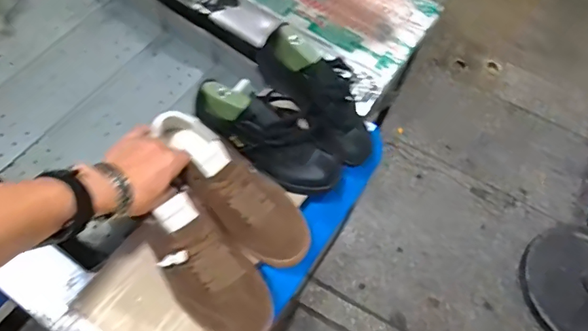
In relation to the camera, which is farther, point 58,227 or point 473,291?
point 473,291

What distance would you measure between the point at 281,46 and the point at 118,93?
0.992 feet

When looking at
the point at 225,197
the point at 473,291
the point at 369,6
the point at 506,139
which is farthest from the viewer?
the point at 506,139

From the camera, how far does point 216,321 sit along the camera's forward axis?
0.54 metres

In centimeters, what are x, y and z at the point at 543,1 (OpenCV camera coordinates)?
(106.4, -70.0, 198.6)

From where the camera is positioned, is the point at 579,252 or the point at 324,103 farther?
the point at 579,252

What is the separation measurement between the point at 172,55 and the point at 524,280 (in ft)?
4.01

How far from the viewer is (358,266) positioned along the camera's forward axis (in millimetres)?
1417

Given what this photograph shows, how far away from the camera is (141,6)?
847 mm

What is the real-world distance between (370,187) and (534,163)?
60.5cm

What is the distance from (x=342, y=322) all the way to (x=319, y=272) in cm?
16.0

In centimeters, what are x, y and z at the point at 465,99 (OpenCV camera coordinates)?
(63.5, -24.4, 172.3)

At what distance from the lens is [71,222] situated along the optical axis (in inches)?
17.51

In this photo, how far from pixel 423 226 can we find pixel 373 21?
796mm

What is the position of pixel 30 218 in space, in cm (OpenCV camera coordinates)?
(-21.8, 4.4, 38.2)

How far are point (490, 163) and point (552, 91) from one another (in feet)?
1.39

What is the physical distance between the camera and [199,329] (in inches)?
22.78

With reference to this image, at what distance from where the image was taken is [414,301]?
1.38 m

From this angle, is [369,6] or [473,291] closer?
[369,6]

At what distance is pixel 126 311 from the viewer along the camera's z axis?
58.5cm

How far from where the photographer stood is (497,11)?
6.788 feet

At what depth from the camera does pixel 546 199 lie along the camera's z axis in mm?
1563

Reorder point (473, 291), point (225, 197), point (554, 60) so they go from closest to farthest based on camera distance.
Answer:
point (225, 197) < point (473, 291) < point (554, 60)
